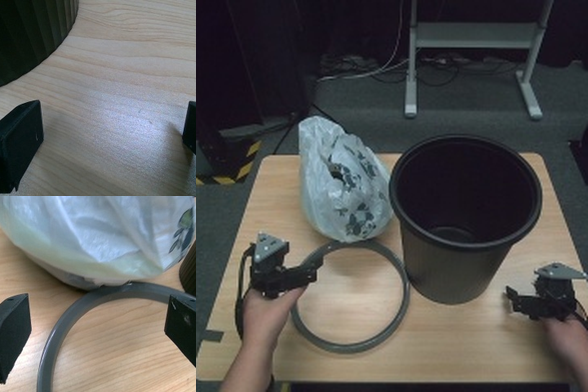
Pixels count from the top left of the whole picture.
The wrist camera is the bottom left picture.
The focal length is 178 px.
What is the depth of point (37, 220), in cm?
15.7
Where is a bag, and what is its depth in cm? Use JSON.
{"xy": [91, 233], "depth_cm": 15.0}
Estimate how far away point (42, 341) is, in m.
0.201
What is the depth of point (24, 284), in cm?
25.2
